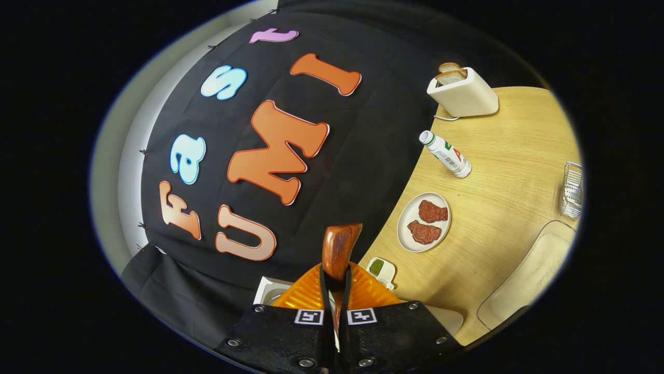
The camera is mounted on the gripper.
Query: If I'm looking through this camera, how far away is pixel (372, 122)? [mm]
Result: The estimated depth of pixel (372, 122) from the camera is 577 mm.
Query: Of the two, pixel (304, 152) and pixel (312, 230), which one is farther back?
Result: Of pixel (304, 152) and pixel (312, 230), the one sitting further away is pixel (312, 230).
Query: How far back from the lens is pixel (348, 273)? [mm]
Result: The distance from the camera to pixel (348, 273) comes out to 111 mm.
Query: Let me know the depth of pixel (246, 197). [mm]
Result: Pixel (246, 197) lies at roughly 598 mm from the camera.
